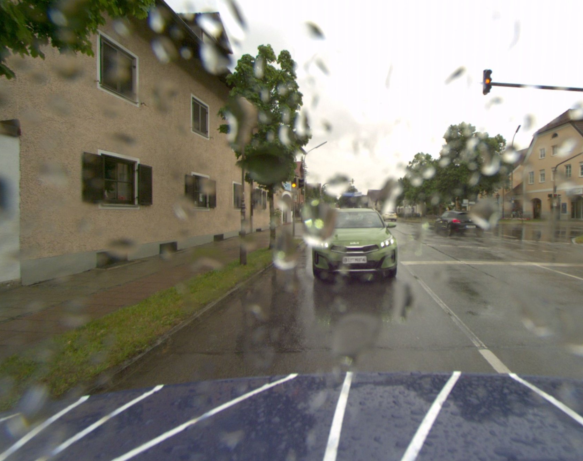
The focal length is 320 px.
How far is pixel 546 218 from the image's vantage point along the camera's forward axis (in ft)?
114

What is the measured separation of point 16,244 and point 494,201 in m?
56.7

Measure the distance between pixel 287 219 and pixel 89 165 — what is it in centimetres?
2075

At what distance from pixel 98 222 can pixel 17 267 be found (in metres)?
1.95

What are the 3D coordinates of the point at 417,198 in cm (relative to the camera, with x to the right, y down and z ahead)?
(2430, -605, 5674)

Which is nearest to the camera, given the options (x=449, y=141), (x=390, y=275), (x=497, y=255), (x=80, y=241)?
(x=390, y=275)

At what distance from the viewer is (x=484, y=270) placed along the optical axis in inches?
295

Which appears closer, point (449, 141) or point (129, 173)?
point (129, 173)

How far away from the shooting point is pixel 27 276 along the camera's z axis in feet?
23.4

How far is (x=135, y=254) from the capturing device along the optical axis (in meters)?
9.89

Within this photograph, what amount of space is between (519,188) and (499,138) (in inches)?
422

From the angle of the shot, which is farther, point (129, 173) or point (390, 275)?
point (129, 173)

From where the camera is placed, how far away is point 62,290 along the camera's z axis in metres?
7.35

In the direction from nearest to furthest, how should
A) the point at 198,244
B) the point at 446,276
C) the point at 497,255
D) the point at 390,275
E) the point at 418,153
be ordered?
the point at 390,275
the point at 446,276
the point at 497,255
the point at 198,244
the point at 418,153

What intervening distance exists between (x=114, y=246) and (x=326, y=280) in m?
5.92

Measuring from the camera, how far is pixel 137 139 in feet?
32.2

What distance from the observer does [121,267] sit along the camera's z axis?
937cm

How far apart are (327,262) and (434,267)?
371 centimetres

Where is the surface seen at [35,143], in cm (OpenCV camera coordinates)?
(-483, -171, 716)

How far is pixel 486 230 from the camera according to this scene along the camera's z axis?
46.1 ft

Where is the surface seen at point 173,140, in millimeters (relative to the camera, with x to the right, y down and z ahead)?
(-3759, -3021, 11367)

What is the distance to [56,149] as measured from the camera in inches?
298

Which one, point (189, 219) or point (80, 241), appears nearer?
point (80, 241)
